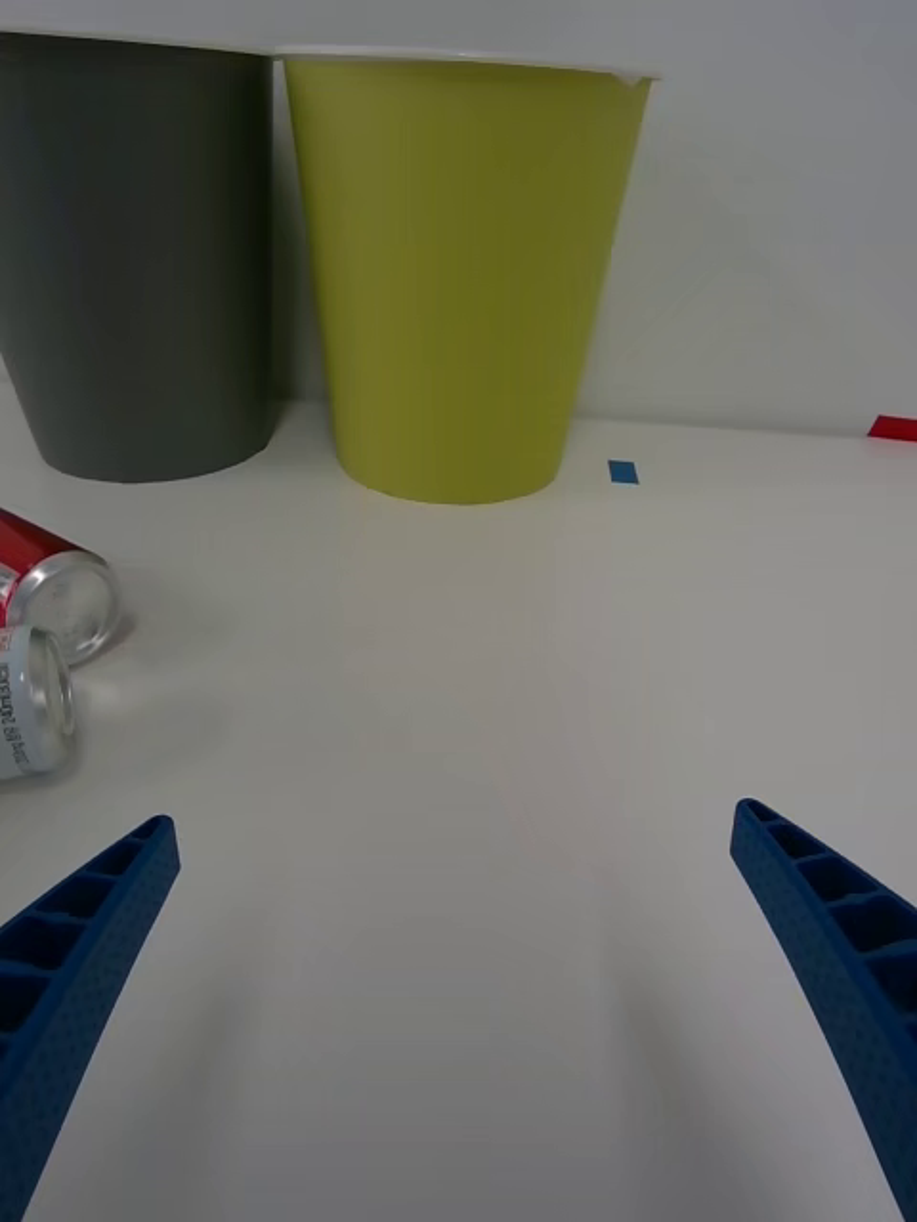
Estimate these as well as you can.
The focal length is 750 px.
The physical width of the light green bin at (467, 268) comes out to 16.8 cm.
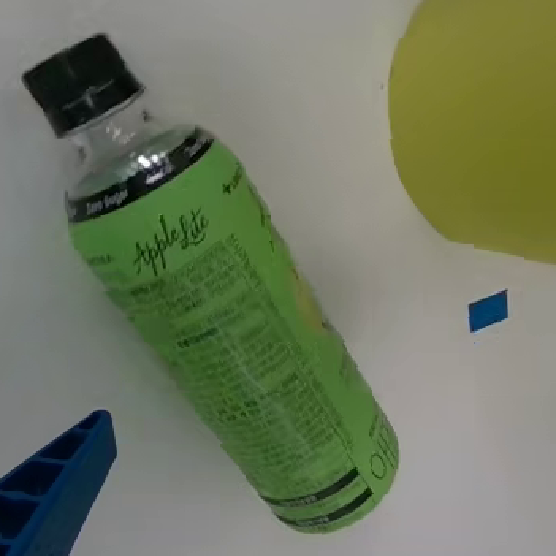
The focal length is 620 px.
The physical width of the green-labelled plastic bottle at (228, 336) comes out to 5.9 cm.
